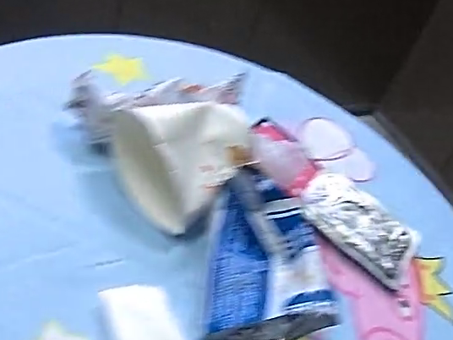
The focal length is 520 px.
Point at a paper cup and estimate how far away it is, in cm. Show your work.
Pixel: (177, 154)
Endpoints: (178, 104), (184, 231)
Apparent span = √((184 − 178)² + (231 − 104)²) = 127 px
Physical span ≈ 8.0 cm
Depth = focal length × physical span / apparent span = 520 × 8.0 / 127 = 32.8 cm
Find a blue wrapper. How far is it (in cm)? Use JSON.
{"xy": [266, 295], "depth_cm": 28.0}
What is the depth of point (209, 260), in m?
0.320
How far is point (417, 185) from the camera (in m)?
0.437
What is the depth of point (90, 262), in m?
0.301
